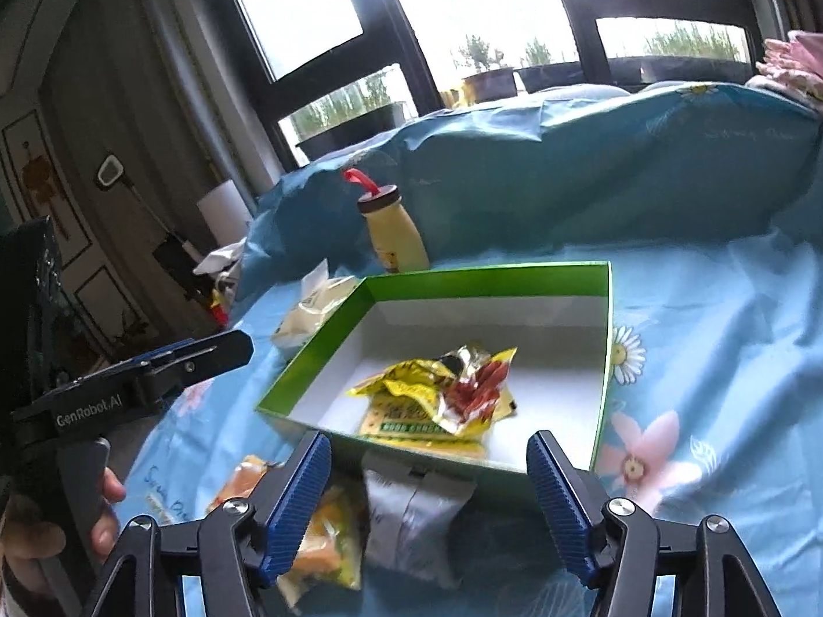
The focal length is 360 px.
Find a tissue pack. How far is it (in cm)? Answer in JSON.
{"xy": [317, 306], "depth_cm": 43.4}
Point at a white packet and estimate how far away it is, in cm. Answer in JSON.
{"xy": [416, 521], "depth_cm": 18.0}
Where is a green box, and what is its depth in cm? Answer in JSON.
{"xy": [491, 276], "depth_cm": 33.4}
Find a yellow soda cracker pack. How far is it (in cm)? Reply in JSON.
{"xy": [410, 405], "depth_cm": 29.0}
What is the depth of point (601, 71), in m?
0.773
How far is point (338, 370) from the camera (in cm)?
37.3
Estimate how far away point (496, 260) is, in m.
0.471
